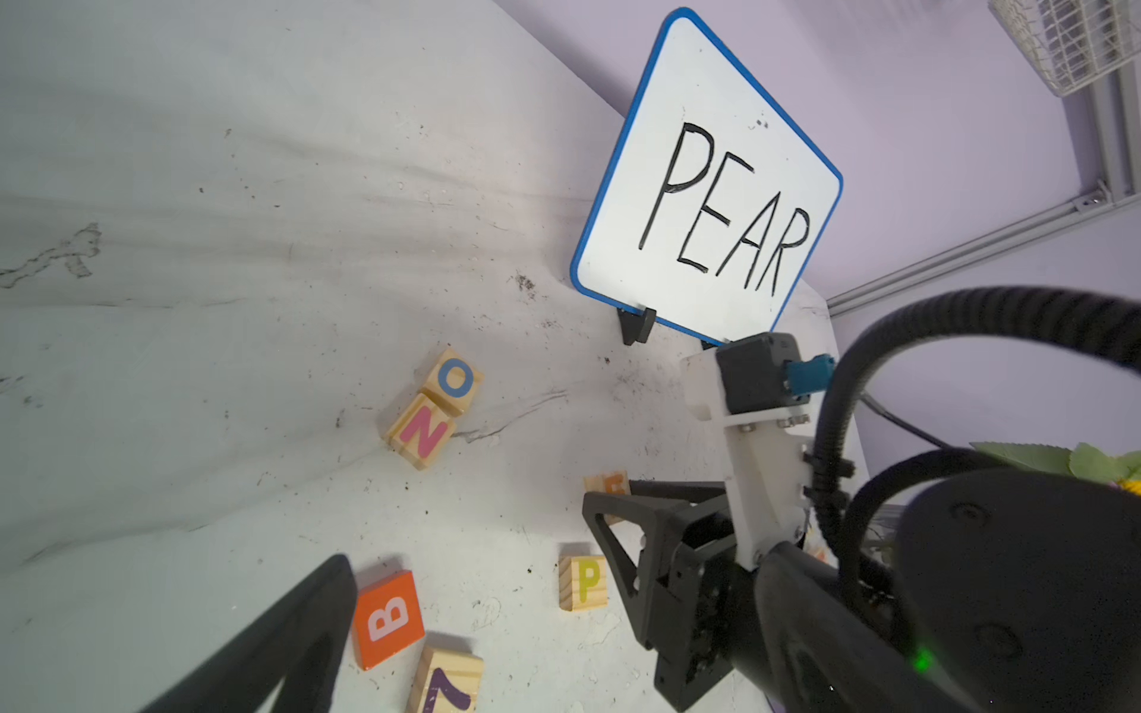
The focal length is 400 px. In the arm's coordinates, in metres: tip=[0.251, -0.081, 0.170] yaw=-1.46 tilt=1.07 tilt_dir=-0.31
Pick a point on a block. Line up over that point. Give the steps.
Block: at (386, 620)
Spot straight below the gripper: (380, 568)
Offset right in the picture ~ 0.003 m
Offset up in the picture ~ -0.020 m
Picture right, in the arm's axes = (cos(yaw), sin(yaw)) = (cos(-1.46), sin(-1.46)) = (0.111, -0.994)
Picture up, in the arm's axes = (-sin(yaw), cos(yaw)) = (0.994, 0.111)
Move = offset right * picture right + offset up * picture up = 0.003 * (0.111, -0.994) + (-0.020) * (0.994, 0.111) = (-0.020, -0.005) m
Goal = tip + move = (0.251, -0.081) + (-0.020, -0.005) = (0.231, -0.086) m
Length of the move = sqrt((-0.020)**2 + (-0.005)**2) = 0.021 m
Lined up already (within 0.02 m)? 0.021 >= 0.02, so no
